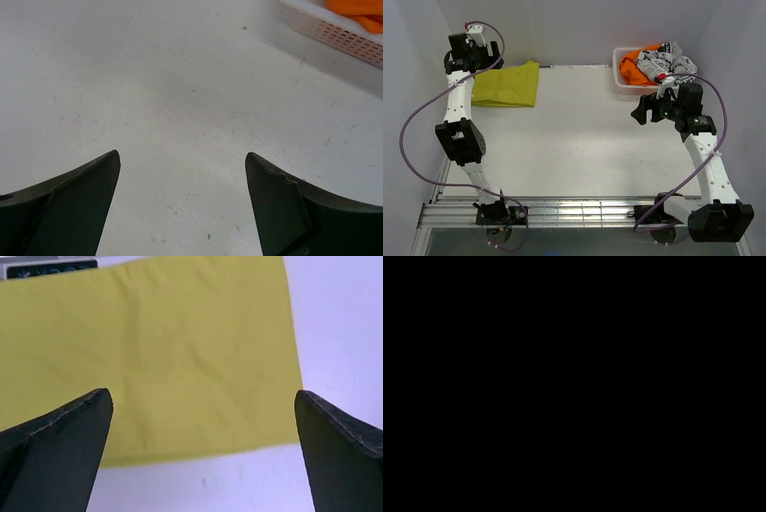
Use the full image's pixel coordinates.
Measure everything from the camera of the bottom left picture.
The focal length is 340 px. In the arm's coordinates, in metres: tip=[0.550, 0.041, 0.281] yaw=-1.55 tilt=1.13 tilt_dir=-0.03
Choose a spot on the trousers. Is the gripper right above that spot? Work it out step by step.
Trousers: at (134, 357)
Spot straight below the gripper: (187, 426)
Offset right in the image ≈ -0.065 m
Offset up in the image ≈ 0.080 m
Image right, in the arm's axes = (cos(yaw), sin(yaw)) = (cos(-1.55), sin(-1.55)) = (0.021, -1.000)
Image up, in the arm's axes = (-sin(yaw), cos(yaw)) = (1.000, 0.021)
Move = offset right × image right + offset up × image up = -0.065 × (0.021, -1.000) + 0.080 × (1.000, 0.021) = (0.079, 0.067) m
Goal = tip + move = (0.550, 0.041) + (0.079, 0.067) = (0.629, 0.108) m
Length of the move = √(0.079² + 0.067²) = 0.104 m
Lined up (within 0.02 m)? 0.104 ≥ 0.02, so no
